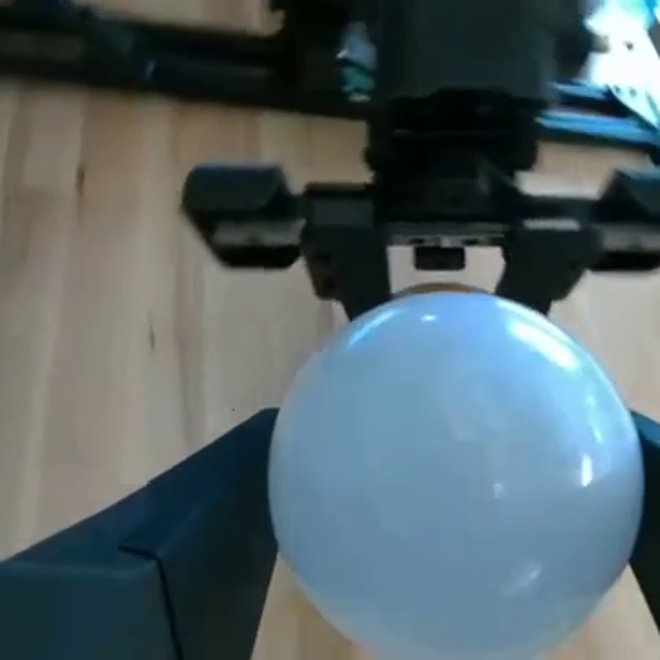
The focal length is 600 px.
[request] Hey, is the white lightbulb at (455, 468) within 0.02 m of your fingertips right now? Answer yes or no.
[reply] no
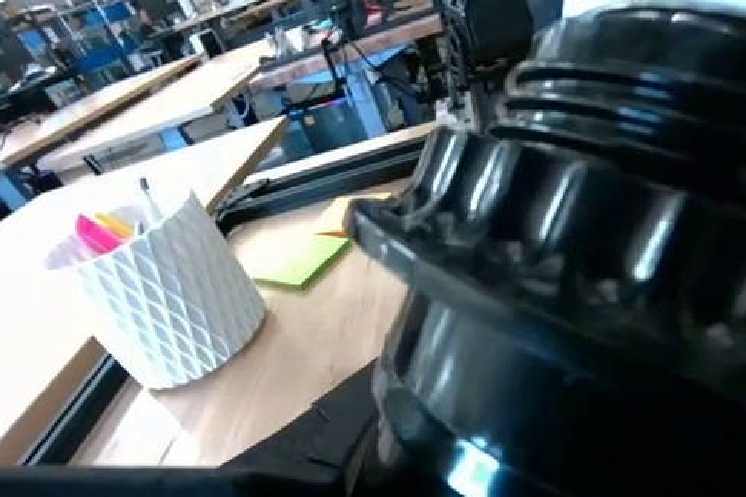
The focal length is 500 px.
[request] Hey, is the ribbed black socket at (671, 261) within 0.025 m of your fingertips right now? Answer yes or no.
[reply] no
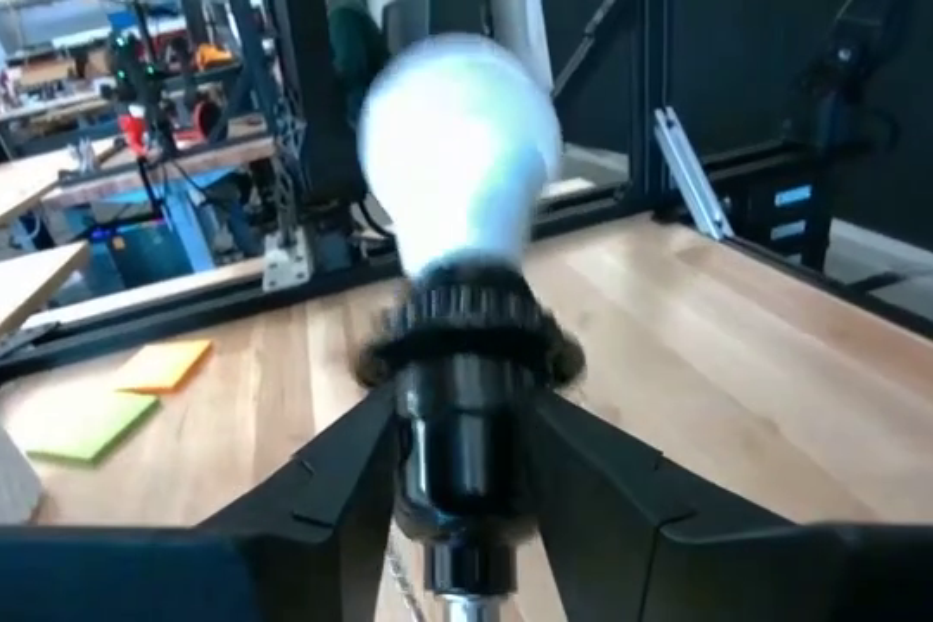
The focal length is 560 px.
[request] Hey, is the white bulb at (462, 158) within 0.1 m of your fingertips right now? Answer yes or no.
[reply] yes
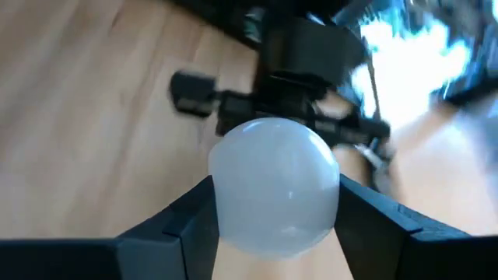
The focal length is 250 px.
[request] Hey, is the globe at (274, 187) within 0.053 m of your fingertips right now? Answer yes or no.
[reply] yes
